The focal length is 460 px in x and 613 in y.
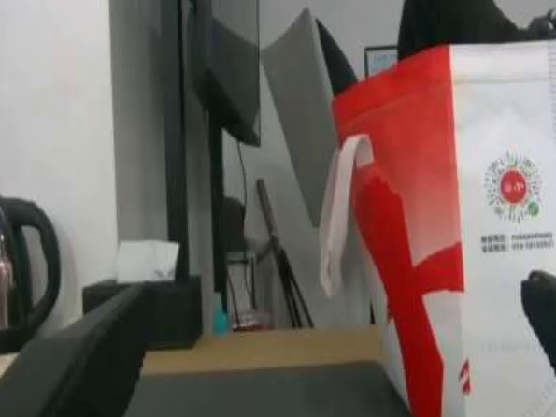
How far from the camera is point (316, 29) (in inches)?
65.02

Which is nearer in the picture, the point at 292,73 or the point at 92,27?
the point at 92,27

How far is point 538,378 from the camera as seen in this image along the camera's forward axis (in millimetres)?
328

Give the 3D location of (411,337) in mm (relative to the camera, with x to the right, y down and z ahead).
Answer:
(115, 84, 384)

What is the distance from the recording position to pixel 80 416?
0.274 feet

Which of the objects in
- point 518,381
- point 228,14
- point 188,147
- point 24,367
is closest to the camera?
point 24,367

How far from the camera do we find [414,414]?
394 mm

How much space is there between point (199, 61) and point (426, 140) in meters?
0.60

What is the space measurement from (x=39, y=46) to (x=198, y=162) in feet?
1.70

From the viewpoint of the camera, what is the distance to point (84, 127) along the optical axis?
0.94 metres

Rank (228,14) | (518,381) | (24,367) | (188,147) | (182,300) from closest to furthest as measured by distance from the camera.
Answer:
(24,367) → (518,381) → (182,300) → (228,14) → (188,147)

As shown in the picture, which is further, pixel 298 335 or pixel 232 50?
pixel 232 50

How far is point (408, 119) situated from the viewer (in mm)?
381

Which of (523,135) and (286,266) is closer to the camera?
(523,135)

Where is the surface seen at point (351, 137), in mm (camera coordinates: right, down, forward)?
(69, -49, 423)

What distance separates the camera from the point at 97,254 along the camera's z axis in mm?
947

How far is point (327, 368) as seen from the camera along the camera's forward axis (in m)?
0.68

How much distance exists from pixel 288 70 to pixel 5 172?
111.4cm

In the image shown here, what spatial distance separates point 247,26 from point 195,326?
74.3cm

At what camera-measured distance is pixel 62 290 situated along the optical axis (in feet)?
3.12

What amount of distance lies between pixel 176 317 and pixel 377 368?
375 millimetres

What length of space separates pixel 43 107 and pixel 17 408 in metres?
0.98

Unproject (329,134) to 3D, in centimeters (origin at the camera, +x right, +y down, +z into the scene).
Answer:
(20.0, -21.4, 176.9)
